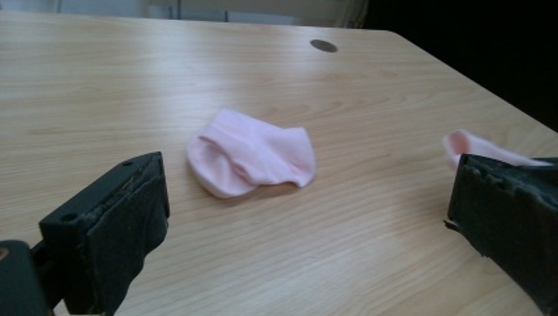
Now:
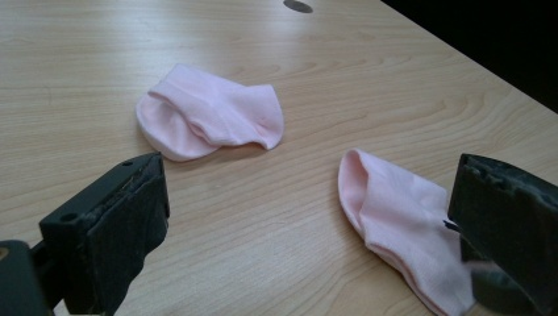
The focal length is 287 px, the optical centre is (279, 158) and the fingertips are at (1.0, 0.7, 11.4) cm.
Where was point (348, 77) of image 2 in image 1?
[372, 115]
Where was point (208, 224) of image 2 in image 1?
[250, 256]
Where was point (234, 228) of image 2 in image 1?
[273, 261]
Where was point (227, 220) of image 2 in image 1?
[266, 253]
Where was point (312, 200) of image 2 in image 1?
[342, 236]
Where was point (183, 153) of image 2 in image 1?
[227, 191]
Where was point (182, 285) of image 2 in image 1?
[230, 312]
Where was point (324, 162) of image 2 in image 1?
[352, 199]
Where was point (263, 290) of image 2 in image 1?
out of view
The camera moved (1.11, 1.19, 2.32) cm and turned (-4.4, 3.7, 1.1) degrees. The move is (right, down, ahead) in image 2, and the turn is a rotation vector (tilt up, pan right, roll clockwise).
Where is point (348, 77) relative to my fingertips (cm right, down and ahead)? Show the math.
Match in image 1: (372, 115)
Lens distortion: small
Without the rotation = (372, 115) rotated by (4.4, -3.7, -1.1) degrees = (352, 92)
Parallax in y = 92 - 77 = 15 px
Pixels from centre = 92 - 158 = -66 px
Depth = (focal length · move down - pixels from centre · move ahead) / parallax = (287 · 1.19 - (-66) · 2.32) / 15 = (341.53 - (-153.12)) / 15 = 494.65 / 15 = 33.0 cm
Right of the camera = (x - centre x) · depth / focal length = (348 - 279) · 33.0 / 287 = 7.9 cm
Down from the camera = (y - centre y) · depth / focal length = (77 - 158) · 33.0 / 287 = -9.3 cm
From the fingertips = (right, down, depth) - fingertips = (7.9, -9.3, 33.0) - (1.0, 0.7, 11.4) = (6.9, -10.0, 21.6) cm
Would the fingertips close on that exact spot? no
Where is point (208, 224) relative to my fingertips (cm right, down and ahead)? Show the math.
Match in image 1: (250, 256)
Lens distortion: small
Without the rotation = (250, 256) rotated by (4.4, -3.7, -1.1) degrees = (234, 233)
Parallax in x = 234 - 208 = 26 px
Pixels from centre = 234 - 279 = -45 px
Depth = (focal length · move right - pixels from centre · move ahead) / parallax = (287 · 1.11 - (-45) · 2.32) / 26 = (318.57 - (-104.4)) / 26 = 422.97 / 26 = 16.3 cm
Right of the camera = (x - centre x) · depth / focal length = (208 - 279) · 16.3 / 287 = -4.0 cm
Down from the camera = (y - centre y) · depth / focal length = (224 - 158) · 16.3 / 287 = 3.7 cm
From the fingertips = (right, down, depth) - fingertips = (-4.0, 3.7, 16.3) - (1.0, 0.7, 11.4) = (-5.0, 3.0, 4.9) cm
Would the fingertips close on that exact spot? no
